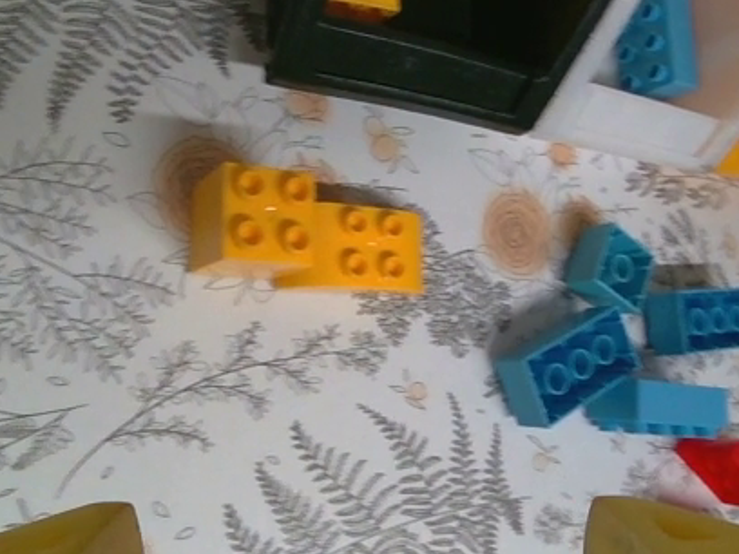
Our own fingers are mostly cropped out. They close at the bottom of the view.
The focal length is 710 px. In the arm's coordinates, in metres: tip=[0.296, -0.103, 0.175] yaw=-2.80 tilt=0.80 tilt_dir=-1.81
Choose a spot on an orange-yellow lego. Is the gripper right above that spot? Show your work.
Orange-yellow lego: at (249, 209)
Going straight down, the gripper lands at: (123, 460)
Gap right in the image: about 0.027 m
Gap up in the image: about 0.079 m
Image right, in the arm's axes = (cos(yaw), sin(yaw)) = (cos(-2.80), sin(-2.80)) = (-0.942, -0.335)
Image up, in the arm's axes = (-sin(yaw), cos(yaw)) = (0.335, -0.942)
Move = gap right * image right + gap up * image up = 0.027 * (-0.942, -0.335) + 0.079 * (0.335, -0.942) = (0.001, -0.083) m
Target = tip + move = (0.296, -0.103) + (0.001, -0.083) = (0.297, -0.186) m
Distance to move = sqrt(0.001^2 + (-0.083)^2) = 0.083 m
Lined up (within 0.02 m)? 0.083 >= 0.02, so no
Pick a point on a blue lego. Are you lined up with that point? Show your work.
Blue lego: at (580, 357)
Going straight down, the gripper lands at: (123, 460)
Gap right in the image: about 0.192 m
Gap up in the image: about 0.038 m
Image right, in the arm's axes = (cos(yaw), sin(yaw)) = (cos(-2.80), sin(-2.80)) = (-0.942, -0.335)
Image up, in the arm's axes = (-sin(yaw), cos(yaw)) = (0.335, -0.942)
Move = gap right * image right + gap up * image up = 0.192 * (-0.942, -0.335) + 0.038 * (0.335, -0.942) = (-0.168, -0.100) m
Target = tip + move = (0.296, -0.103) + (-0.168, -0.100) = (0.128, -0.203) m
Distance to move = sqrt((-0.168)^2 + (-0.100)^2) = 0.196 m
Lined up (within 0.02 m)? 0.196 >= 0.02, so no
